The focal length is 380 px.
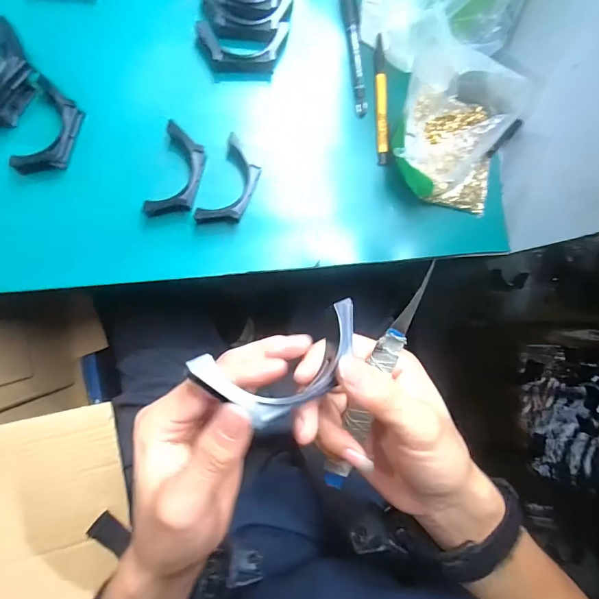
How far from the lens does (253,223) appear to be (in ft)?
1.320

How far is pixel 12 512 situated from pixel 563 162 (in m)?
0.653

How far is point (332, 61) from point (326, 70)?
0.011 meters

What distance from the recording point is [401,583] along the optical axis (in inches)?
11.24

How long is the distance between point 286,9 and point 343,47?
2.69 inches

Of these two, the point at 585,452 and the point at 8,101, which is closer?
the point at 8,101

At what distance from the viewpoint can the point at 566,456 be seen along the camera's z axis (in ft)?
3.177

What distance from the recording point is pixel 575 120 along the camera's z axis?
331 millimetres

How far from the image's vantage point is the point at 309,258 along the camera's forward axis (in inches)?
15.85

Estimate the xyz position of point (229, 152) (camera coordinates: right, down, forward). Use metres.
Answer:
(-0.071, -0.150, 0.393)

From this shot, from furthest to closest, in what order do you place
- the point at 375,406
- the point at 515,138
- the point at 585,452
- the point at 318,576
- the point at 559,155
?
the point at 585,452 > the point at 515,138 > the point at 559,155 > the point at 318,576 > the point at 375,406

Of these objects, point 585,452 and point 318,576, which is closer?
point 318,576

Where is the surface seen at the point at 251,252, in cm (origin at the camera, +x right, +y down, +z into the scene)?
(-5.0, -4.9, 40.2)

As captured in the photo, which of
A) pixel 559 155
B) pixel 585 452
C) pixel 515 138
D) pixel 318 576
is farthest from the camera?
pixel 585 452

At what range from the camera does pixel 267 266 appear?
40.4 centimetres

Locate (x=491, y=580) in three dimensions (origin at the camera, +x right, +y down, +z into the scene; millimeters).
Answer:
(130, 191, 261)

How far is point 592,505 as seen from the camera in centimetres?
95.4

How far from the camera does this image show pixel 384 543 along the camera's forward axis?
260mm

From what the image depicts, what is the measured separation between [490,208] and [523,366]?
703 mm

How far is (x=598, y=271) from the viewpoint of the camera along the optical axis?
3.528 ft

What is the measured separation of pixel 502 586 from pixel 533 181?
1.136ft

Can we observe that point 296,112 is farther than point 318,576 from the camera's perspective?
Yes

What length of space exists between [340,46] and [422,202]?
18.7 cm
